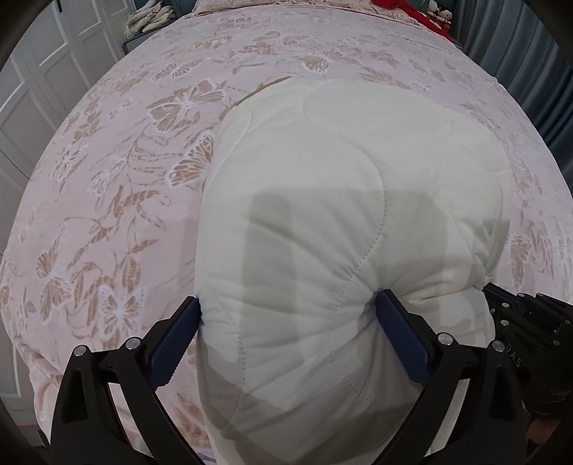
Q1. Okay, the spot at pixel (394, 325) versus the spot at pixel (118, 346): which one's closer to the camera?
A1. The spot at pixel (394, 325)

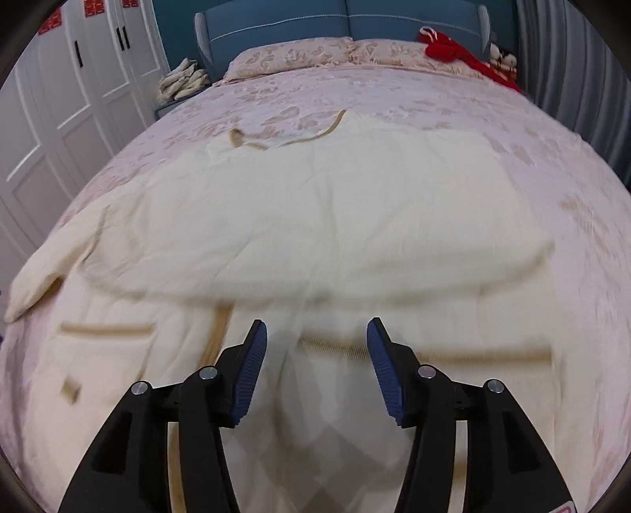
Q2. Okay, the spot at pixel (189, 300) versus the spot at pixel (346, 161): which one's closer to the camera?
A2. The spot at pixel (189, 300)

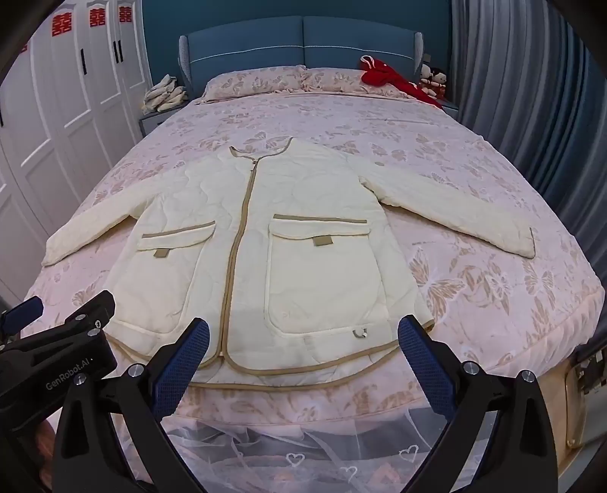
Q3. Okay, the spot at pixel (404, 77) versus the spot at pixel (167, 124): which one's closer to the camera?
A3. The spot at pixel (167, 124)

